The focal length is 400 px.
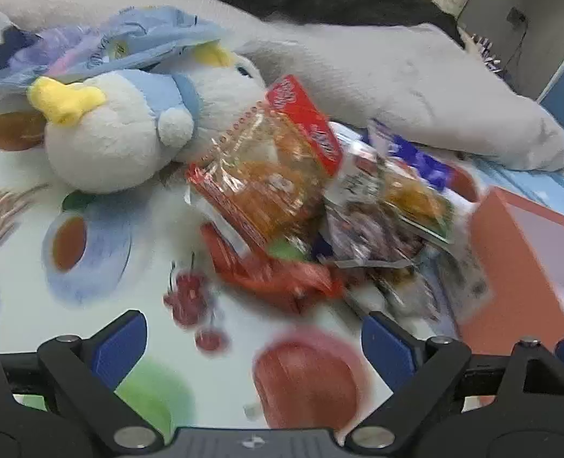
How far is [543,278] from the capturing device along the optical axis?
29.0 cm

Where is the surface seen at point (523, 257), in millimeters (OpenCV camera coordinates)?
(219, 26, 316)

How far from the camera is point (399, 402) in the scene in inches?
2.86

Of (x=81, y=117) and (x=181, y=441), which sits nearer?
(x=181, y=441)

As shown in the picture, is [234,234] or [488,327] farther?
[488,327]

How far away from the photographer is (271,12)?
21.78 inches

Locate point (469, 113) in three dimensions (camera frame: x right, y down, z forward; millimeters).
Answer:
(322, -194, 614)

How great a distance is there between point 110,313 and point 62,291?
0.039 meters

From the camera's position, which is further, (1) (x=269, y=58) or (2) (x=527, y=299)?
(1) (x=269, y=58)

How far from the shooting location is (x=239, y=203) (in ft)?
1.019

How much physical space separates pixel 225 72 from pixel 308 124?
0.093 metres

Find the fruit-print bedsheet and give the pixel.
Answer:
[94, 318]

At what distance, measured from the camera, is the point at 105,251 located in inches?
11.30

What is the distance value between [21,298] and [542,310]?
0.401 meters

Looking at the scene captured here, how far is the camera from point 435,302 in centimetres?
39.8

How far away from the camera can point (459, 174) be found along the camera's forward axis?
617 millimetres

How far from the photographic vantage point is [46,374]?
0.078m

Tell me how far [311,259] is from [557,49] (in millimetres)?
2068
